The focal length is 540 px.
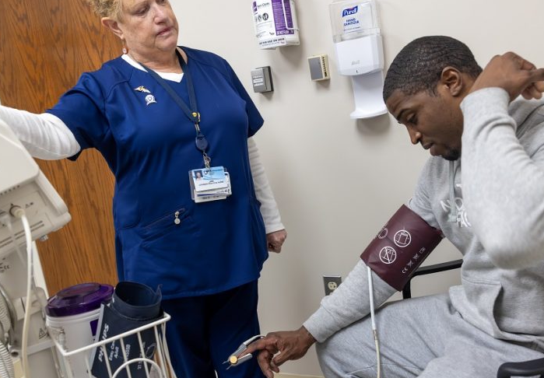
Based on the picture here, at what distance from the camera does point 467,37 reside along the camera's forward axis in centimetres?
162

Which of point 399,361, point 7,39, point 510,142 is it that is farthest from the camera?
point 7,39

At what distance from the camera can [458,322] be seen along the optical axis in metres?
1.24

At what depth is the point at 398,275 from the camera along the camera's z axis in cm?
135

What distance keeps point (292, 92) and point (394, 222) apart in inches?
29.2

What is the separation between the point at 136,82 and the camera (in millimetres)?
1483

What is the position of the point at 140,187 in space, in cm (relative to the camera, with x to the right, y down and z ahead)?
(-36, 0, 146)

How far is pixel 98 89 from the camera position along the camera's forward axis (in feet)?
4.71

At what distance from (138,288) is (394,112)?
0.66 m

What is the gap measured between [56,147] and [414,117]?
0.82 metres

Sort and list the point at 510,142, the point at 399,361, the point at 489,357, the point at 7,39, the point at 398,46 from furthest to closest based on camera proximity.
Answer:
the point at 7,39 > the point at 398,46 > the point at 399,361 > the point at 489,357 > the point at 510,142

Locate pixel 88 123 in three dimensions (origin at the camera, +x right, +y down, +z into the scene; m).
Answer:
(-0.48, -0.17, 1.39)

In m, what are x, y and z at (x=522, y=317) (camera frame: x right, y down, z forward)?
(0.51, 0.26, 1.07)

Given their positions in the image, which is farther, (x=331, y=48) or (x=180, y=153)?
(x=331, y=48)

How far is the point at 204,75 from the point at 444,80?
74 centimetres

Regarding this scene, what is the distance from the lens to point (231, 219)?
1.55 meters

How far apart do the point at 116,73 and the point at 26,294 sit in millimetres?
788

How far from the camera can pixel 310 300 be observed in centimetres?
208

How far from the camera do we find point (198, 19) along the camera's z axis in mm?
2025

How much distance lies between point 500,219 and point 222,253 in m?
0.84

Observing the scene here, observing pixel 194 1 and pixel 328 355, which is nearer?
pixel 328 355

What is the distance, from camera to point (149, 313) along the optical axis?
857 mm
